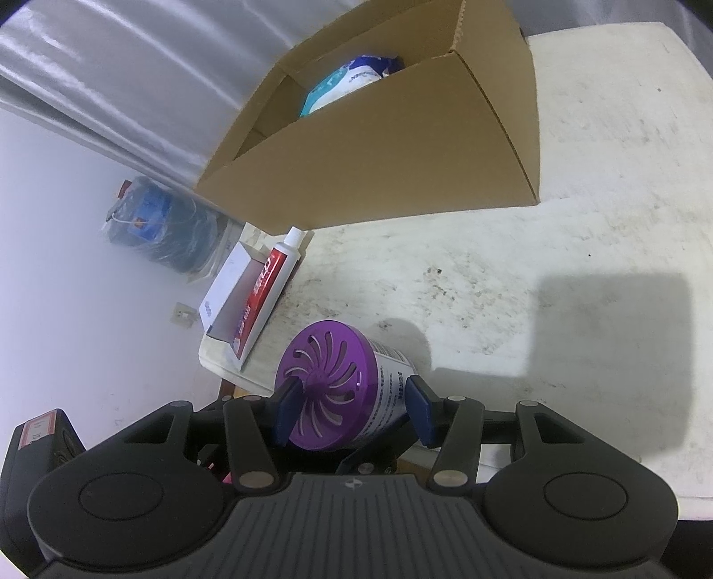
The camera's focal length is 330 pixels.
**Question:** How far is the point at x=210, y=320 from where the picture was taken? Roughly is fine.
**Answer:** 30 cm

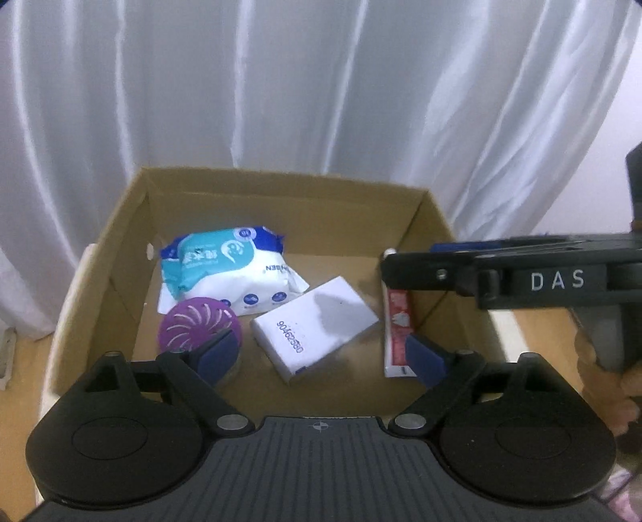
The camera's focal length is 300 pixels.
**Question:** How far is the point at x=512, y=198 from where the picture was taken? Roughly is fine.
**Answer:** 65 cm

